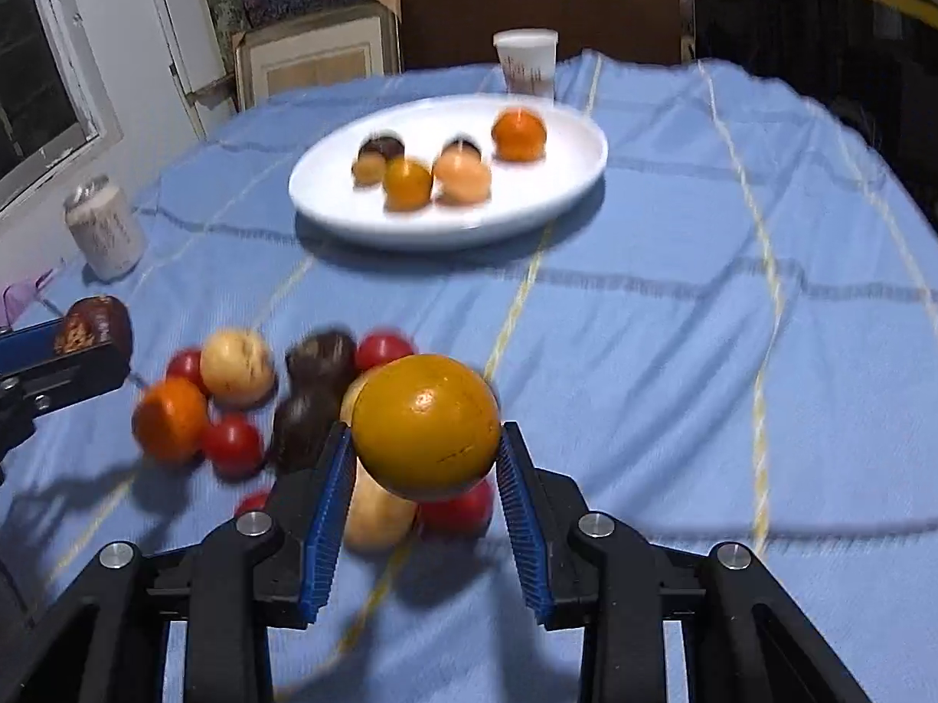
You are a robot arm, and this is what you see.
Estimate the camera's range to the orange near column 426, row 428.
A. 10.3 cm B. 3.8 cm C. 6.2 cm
A
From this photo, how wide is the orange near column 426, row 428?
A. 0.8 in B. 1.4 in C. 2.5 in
B
